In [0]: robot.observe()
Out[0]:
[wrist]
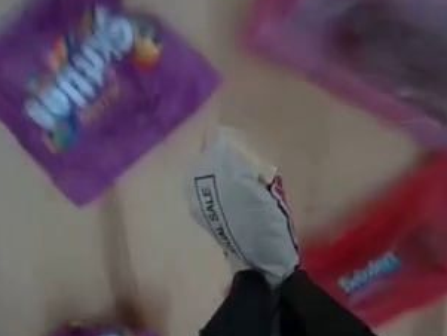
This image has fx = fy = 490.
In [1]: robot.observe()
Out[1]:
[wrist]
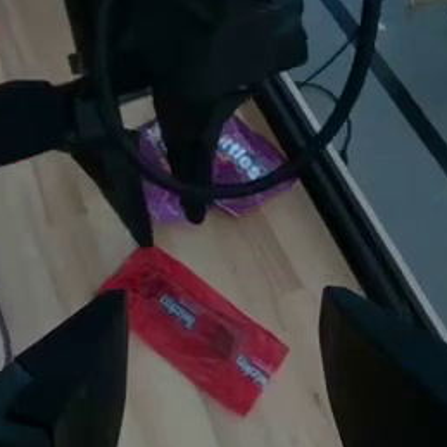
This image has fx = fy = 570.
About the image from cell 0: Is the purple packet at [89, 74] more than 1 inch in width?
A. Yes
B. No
A.

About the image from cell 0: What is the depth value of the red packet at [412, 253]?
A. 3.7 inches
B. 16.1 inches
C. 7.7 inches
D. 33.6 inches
C.

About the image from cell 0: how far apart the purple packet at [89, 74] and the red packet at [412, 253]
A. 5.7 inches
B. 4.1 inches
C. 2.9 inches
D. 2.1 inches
A.

